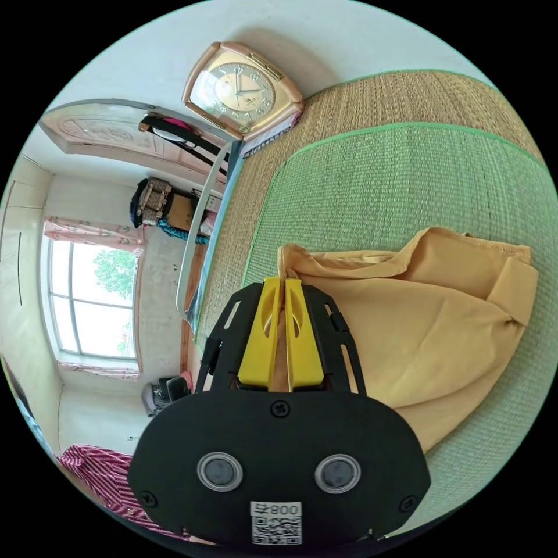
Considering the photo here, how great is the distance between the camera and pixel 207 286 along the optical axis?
72.2cm

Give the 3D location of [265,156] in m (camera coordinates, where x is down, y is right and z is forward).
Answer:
(-0.473, -0.060, 0.507)

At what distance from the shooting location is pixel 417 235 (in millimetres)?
162

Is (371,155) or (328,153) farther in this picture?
(328,153)

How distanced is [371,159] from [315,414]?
1.203ft

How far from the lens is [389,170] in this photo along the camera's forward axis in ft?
0.67

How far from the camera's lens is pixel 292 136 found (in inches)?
16.05

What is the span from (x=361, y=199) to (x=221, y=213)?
664mm

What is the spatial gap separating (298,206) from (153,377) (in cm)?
458.3

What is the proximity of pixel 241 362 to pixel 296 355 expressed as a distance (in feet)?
0.08

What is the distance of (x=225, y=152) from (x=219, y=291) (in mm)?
716

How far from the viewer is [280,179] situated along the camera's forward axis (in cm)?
42.3

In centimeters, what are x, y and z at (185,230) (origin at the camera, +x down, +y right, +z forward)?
(-73.7, -137.9, 204.5)

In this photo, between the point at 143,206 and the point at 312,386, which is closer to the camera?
the point at 312,386

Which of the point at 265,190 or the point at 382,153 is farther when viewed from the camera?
the point at 265,190

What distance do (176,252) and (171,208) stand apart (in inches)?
40.74

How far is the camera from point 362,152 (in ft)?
0.79

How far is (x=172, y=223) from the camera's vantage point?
1810 millimetres

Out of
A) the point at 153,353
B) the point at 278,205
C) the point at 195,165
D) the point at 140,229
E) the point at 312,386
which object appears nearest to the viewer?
the point at 312,386

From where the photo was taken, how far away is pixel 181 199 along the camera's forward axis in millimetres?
1784

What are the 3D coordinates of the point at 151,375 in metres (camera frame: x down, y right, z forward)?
(2.160, -3.017, 2.715)

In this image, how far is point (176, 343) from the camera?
3.02m

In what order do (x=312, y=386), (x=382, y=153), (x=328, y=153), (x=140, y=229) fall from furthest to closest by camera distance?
(x=140, y=229), (x=328, y=153), (x=382, y=153), (x=312, y=386)
